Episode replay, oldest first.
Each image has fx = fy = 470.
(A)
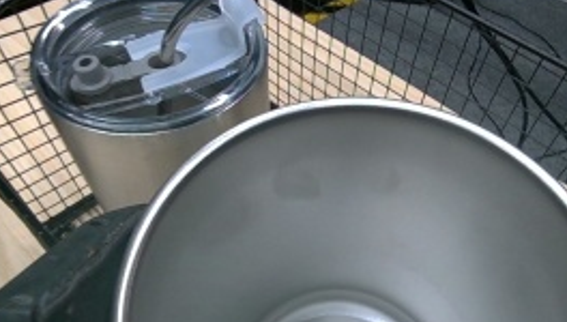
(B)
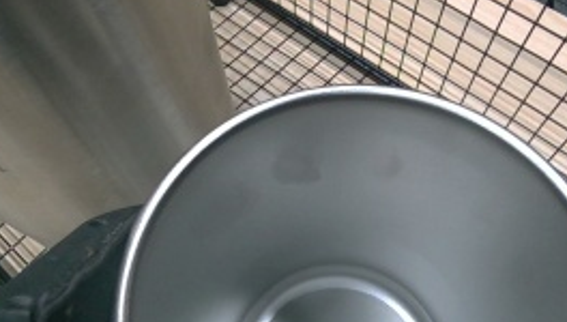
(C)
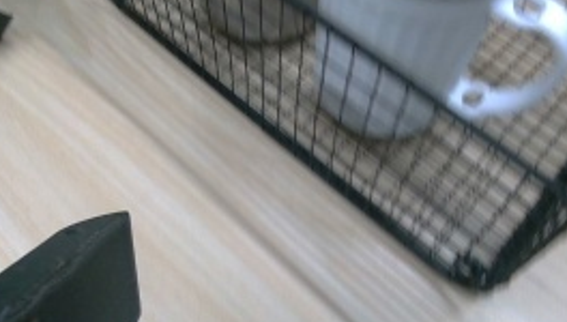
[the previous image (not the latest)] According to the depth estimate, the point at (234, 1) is 297 millimeters from the camera.
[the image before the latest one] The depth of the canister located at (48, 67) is 87 millimeters.
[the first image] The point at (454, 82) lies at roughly 1429 millimeters from the camera.
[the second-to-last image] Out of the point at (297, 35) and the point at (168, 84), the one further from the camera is the point at (297, 35).
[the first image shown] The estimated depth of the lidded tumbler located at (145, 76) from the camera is 184 millimeters.
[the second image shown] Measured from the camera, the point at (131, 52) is 97 millimeters away.
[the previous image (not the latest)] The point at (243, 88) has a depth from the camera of 262 millimeters.
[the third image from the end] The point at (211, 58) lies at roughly 186 millimeters from the camera.
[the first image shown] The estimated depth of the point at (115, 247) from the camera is 74 millimeters.
